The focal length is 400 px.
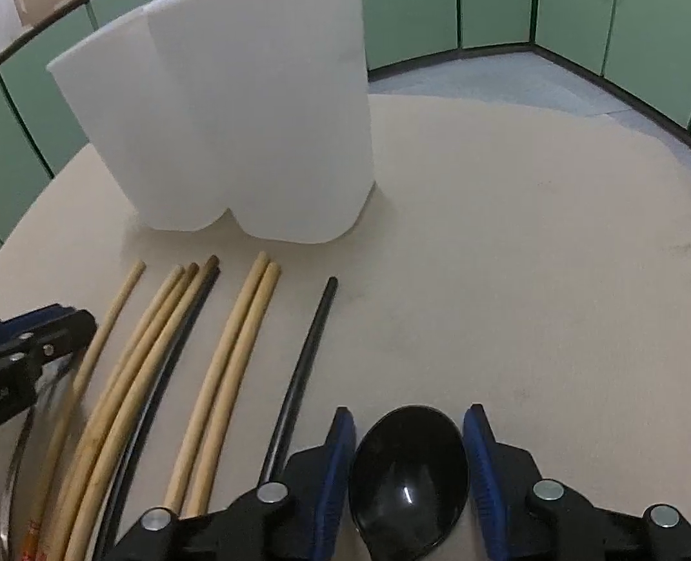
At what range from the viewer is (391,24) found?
132.3 centimetres

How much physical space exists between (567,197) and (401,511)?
0.165m

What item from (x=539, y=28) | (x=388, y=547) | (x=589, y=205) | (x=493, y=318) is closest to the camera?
(x=388, y=547)

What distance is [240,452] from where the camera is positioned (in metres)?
0.126

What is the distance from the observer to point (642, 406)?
0.340 feet

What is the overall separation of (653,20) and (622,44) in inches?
7.93

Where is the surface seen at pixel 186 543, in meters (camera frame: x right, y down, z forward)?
(-0.035, 0.052, 0.063)

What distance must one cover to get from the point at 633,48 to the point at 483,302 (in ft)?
5.214

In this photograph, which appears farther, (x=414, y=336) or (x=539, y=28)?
(x=539, y=28)

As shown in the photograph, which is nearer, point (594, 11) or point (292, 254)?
point (292, 254)

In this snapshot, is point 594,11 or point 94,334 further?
point 594,11

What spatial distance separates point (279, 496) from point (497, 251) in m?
0.131

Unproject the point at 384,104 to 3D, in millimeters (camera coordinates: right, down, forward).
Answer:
(24, -125, 262)

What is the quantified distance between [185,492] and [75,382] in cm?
9.0

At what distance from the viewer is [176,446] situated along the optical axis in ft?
0.433

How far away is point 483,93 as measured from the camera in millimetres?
1289

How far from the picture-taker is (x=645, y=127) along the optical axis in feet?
3.465

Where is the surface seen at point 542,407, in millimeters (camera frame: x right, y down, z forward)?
(64, 42, 114)

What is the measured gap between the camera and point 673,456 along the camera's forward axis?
3.50 inches

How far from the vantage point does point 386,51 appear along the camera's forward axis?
4.620 feet

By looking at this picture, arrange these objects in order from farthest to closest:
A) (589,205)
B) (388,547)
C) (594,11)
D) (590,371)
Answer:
(594,11) → (589,205) → (590,371) → (388,547)

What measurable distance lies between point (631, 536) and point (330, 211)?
0.153 meters

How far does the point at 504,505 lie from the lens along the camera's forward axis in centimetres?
6.7
